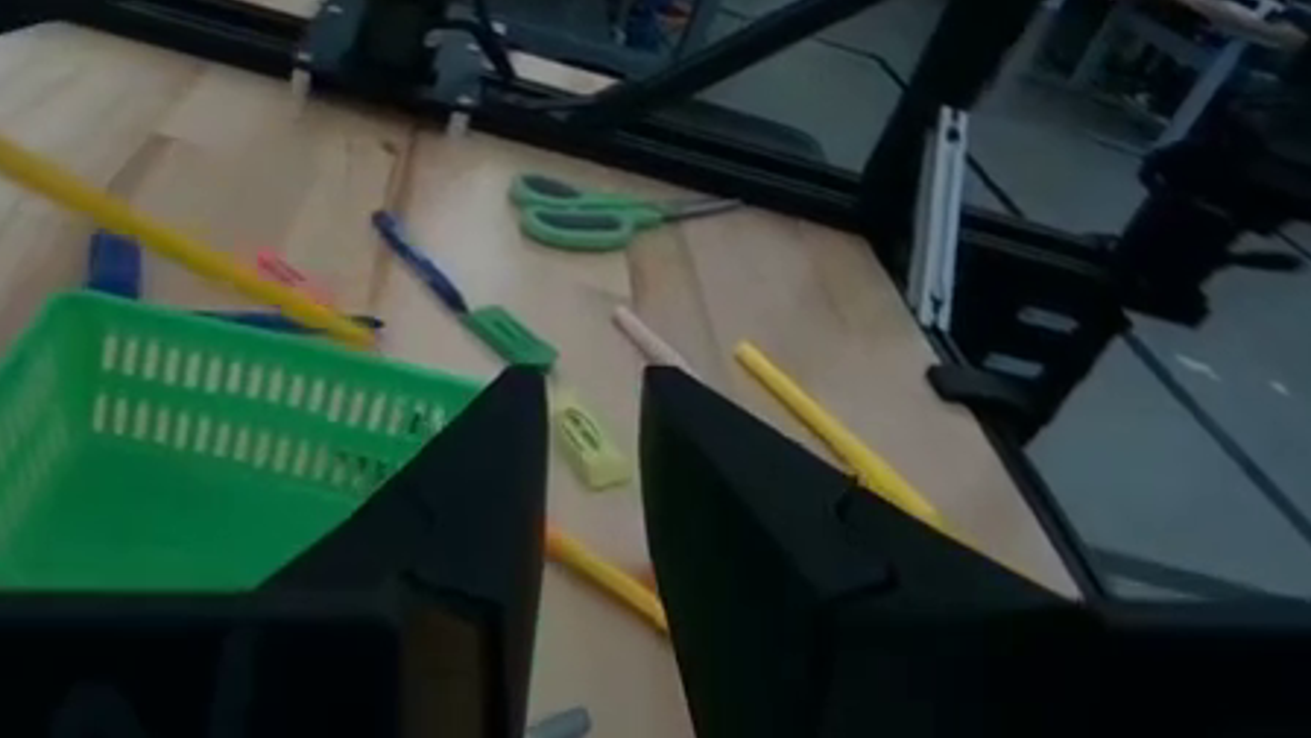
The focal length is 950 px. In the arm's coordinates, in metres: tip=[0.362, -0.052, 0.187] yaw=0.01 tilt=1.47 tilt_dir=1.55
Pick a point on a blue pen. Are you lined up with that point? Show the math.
Blue pen: at (387, 226)
Going straight down, the gripper lands: below the image
Offset right in the image ~ -0.035 m
Offset up in the image ~ 0.362 m
Image right, in the arm's axes = (cos(yaw), sin(yaw)) = (cos(0.01), sin(0.01)) = (1.000, 0.010)
Image up, in the arm's axes = (-sin(yaw), cos(yaw)) = (-0.010, 1.000)
Move = offset right * image right + offset up * image up = -0.035 * (1.000, 0.010) + 0.362 * (-0.010, 1.000) = (-0.039, 0.362) m
New position = tip + move = (0.362, -0.052) + (-0.039, 0.362) = (0.323, 0.310) m
Distance to move = sqrt((-0.039)**2 + 0.362**2) = 0.364 m
Lined up (within 0.02 m)? 0.364 >= 0.02, so no
